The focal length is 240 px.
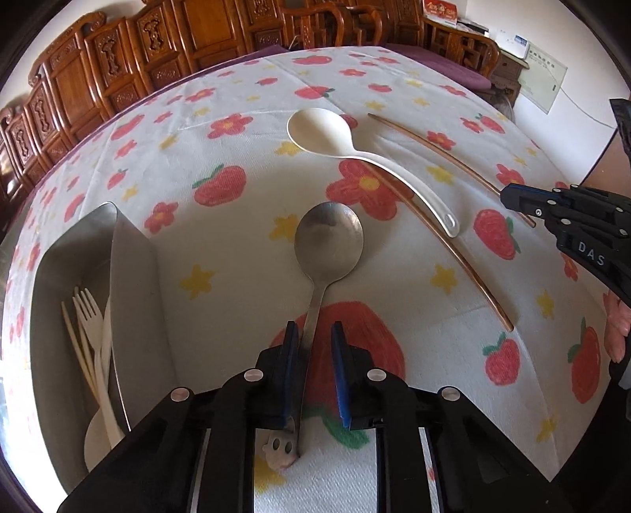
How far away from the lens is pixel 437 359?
123mm

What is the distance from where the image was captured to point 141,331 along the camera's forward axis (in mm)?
105

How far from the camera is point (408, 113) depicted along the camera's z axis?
239 mm

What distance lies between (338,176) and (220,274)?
119 mm

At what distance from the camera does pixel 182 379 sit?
12.2cm

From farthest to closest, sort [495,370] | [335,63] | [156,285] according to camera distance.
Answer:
[335,63] → [156,285] → [495,370]

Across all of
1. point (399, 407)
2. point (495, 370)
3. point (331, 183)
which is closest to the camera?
point (399, 407)

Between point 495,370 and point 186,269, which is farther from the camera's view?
point 186,269

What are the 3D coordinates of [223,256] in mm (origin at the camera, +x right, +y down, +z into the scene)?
(-63, -8, 158)

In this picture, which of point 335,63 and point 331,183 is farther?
point 335,63

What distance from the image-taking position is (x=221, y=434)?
0.163 ft

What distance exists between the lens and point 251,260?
0.156 m

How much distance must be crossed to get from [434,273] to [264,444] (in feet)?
0.487

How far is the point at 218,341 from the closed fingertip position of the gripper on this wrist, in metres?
0.058

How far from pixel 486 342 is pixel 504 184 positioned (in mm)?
174

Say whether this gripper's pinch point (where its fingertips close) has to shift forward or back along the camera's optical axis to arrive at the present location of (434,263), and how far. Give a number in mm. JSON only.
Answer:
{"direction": "forward", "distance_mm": 20}

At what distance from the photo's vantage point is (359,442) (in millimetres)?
106

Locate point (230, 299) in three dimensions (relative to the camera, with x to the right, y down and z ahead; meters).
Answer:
(-0.053, 0.019, 0.145)

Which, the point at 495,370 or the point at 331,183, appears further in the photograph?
the point at 331,183

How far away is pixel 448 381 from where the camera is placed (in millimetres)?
117

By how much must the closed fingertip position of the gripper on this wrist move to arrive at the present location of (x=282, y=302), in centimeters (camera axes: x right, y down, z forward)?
(-1.9, -1.4, 1.2)

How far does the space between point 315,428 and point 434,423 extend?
7.2 centimetres

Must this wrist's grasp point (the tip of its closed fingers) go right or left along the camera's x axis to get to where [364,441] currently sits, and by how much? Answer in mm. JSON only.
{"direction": "right", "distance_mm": 27}

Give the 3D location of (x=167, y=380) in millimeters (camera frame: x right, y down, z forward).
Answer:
(-85, 64, 109)

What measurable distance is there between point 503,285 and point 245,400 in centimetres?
18.0

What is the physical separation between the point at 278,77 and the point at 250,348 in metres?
0.395

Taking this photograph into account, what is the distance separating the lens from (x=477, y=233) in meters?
0.160
